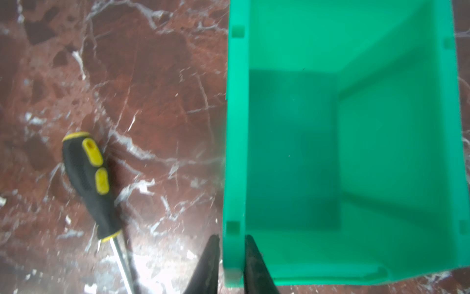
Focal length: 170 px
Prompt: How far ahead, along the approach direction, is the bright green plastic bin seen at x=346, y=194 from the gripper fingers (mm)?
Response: Looks like 51 millimeters.

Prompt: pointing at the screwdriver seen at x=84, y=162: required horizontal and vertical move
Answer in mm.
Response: That's 111 millimeters left and 20 millimeters up.

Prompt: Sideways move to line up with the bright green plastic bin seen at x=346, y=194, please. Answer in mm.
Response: Estimate: 107 millimeters right.

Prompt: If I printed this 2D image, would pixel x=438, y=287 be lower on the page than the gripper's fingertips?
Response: Yes.

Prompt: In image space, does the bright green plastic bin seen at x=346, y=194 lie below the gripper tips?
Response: No.

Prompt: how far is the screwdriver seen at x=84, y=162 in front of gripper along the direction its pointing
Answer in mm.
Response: Approx. 50 millimeters.

